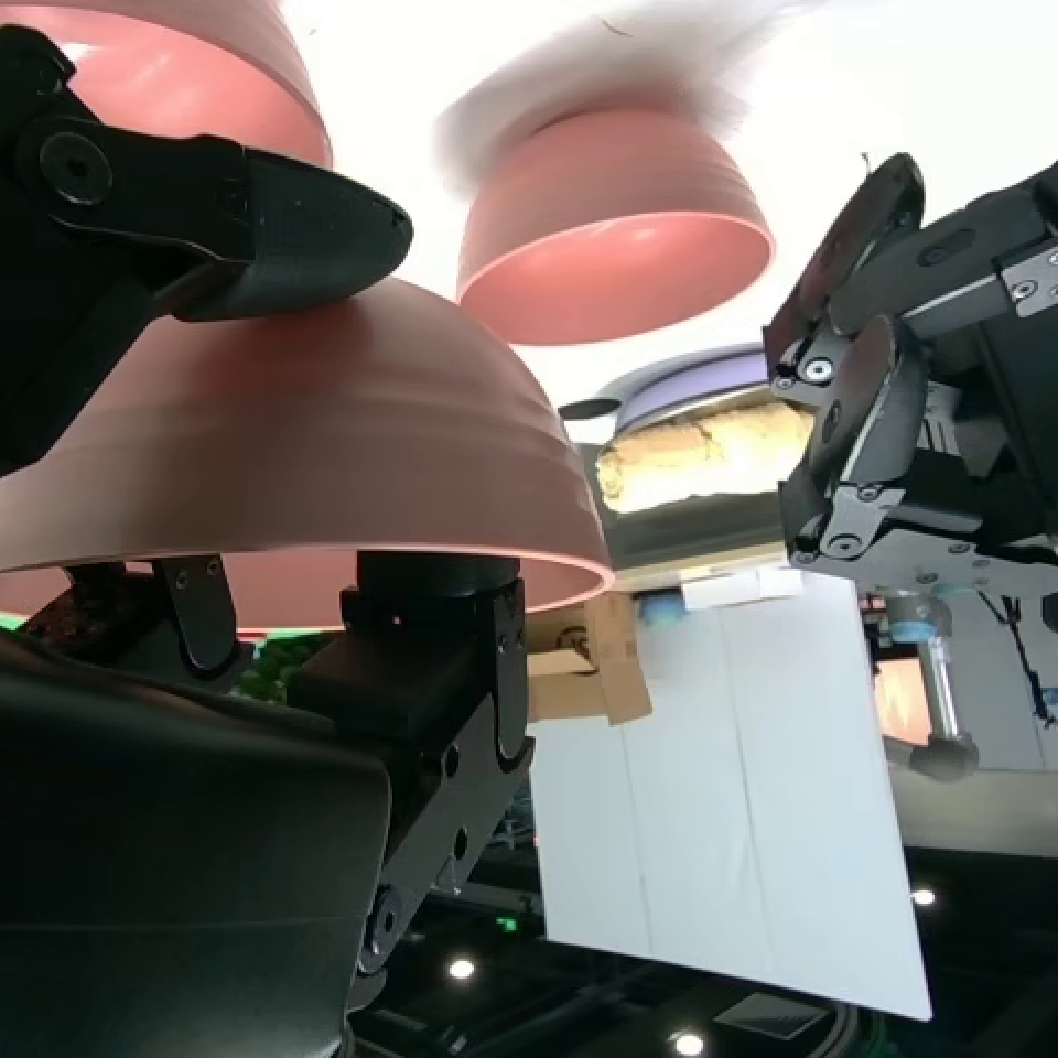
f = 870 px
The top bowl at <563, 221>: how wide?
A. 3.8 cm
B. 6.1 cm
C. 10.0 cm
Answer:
C
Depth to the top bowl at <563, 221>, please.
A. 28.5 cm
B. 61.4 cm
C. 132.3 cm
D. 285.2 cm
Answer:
A
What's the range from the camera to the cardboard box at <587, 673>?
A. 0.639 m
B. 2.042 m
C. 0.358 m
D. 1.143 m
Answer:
B
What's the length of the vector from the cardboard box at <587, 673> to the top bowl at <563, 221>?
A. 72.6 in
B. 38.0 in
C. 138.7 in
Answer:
A
